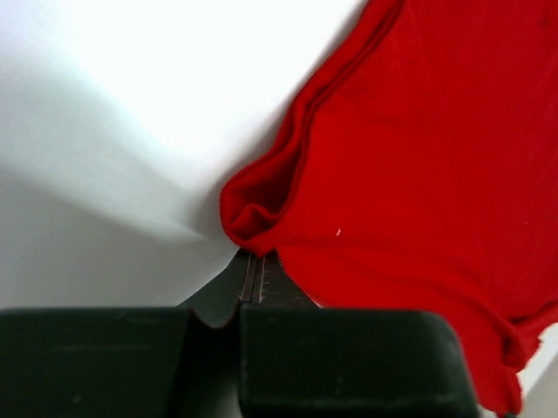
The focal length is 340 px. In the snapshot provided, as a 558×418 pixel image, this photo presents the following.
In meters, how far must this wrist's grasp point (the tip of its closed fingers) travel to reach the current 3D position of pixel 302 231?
0.03

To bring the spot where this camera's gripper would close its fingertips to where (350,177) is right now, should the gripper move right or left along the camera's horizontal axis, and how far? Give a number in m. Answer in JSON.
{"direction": "right", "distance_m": 0.045}

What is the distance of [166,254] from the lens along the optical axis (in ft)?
0.46

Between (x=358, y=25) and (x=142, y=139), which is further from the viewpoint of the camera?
(x=358, y=25)

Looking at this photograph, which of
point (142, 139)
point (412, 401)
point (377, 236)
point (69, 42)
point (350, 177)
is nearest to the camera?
point (412, 401)

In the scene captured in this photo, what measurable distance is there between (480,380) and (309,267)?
1.254ft

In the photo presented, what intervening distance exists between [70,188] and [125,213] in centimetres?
2.0

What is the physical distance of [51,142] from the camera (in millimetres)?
105

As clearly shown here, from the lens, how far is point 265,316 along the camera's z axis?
0.03m

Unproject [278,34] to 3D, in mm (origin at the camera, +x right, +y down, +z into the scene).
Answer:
(2, -66, 127)

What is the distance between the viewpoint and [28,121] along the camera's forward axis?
0.10 metres

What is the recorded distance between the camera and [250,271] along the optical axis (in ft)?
0.35

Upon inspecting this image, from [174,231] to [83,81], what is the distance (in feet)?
0.20

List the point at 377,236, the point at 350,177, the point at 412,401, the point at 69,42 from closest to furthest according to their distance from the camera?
the point at 412,401, the point at 69,42, the point at 350,177, the point at 377,236

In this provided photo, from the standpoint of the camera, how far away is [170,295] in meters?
0.15

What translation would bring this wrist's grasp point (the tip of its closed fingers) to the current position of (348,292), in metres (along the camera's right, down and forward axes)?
(0.052, 0.032, 0.059)

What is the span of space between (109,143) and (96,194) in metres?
0.02

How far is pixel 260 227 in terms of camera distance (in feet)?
0.48

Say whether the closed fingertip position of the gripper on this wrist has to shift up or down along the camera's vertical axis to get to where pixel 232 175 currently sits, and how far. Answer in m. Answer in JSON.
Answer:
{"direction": "up", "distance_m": 0.032}

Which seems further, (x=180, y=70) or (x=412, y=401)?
(x=180, y=70)

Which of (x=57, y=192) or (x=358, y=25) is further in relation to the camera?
(x=358, y=25)

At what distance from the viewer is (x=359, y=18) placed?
141mm

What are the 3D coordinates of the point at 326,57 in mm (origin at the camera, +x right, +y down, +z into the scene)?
(22, -64, 141)

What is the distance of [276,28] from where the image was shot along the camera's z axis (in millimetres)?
125

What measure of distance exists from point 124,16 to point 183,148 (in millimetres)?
45

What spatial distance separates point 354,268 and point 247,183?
0.10m

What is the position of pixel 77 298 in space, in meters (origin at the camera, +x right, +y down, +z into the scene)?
(-0.073, 0.032, 0.127)
